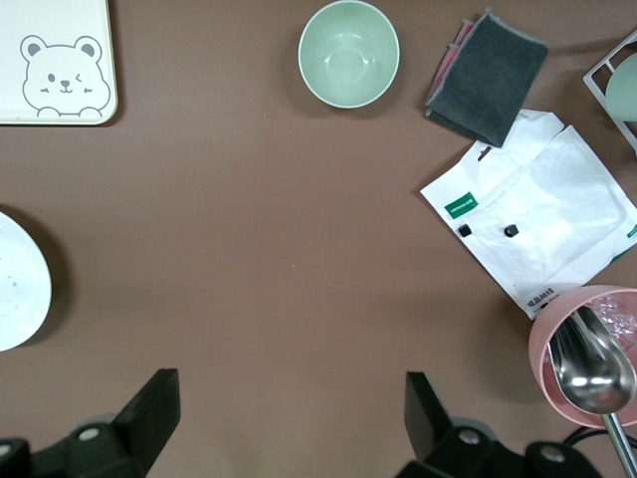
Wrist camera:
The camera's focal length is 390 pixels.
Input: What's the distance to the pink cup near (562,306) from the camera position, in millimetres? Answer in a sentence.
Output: The distance from the camera to the pink cup near (562,306) is 518 millimetres.
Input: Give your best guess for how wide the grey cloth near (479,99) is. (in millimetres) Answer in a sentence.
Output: The physical width of the grey cloth near (479,99) comes out to 104 millimetres.
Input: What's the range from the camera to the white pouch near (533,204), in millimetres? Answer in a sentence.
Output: Looking through the camera, the white pouch near (533,204) is about 533 millimetres away.
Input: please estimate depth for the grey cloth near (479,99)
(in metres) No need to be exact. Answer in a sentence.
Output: In camera coordinates, the grey cloth near (479,99) has a depth of 0.49 metres.
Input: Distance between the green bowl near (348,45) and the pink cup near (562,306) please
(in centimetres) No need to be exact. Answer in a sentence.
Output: The real-world distance between the green bowl near (348,45) and the pink cup near (562,306) is approximately 45 centimetres.
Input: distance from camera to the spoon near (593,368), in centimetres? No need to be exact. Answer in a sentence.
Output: The estimated depth of the spoon near (593,368) from the camera is 51 centimetres.
